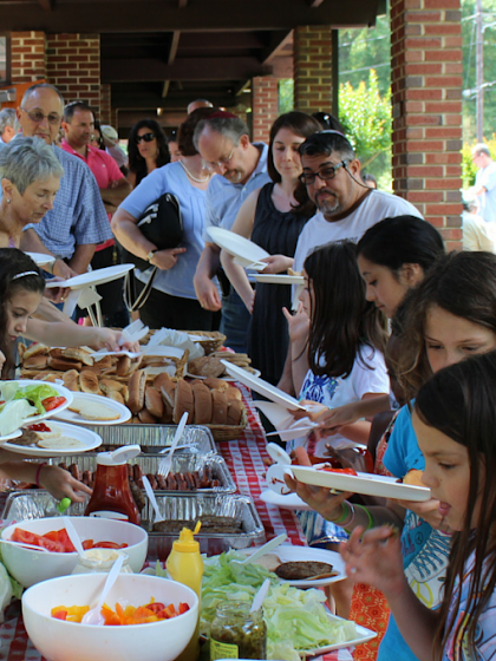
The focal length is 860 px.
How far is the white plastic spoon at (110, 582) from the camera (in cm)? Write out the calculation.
Edges: (126, 556), (87, 624)
Physical size across the view ≈ 13.6 cm
Size in the image = √((126 − 87)² + (624 − 556)²) = 78 px
Depth = focal length × physical size ÷ size in the image = 860 × 13.6 ÷ 78 = 149.9 cm
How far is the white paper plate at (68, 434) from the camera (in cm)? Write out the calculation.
Edges: (1, 446), (102, 439)
Physical size across the view ≈ 26.2 cm
Size in the image = √((102 − 1)² + (446 − 439)²) = 101 px
Depth = focal length × physical size ÷ size in the image = 860 × 26.2 ÷ 101 = 223.1 cm
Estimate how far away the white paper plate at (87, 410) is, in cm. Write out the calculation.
Edges: (53, 417), (130, 413)
Physical size across the view ≈ 23.7 cm
Size in the image = √((130 − 53)² + (417 − 413)²) = 77 px
Depth = focal length × physical size ÷ size in the image = 860 × 23.7 ÷ 77 = 264.7 cm
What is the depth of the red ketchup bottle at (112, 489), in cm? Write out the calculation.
Edges: (134, 444), (134, 524)
Physical size across the view ≈ 18.8 cm
Size in the image = 524 − 444 = 80 px
Depth = focal length × physical size ÷ size in the image = 860 × 18.8 ÷ 80 = 202.1 cm
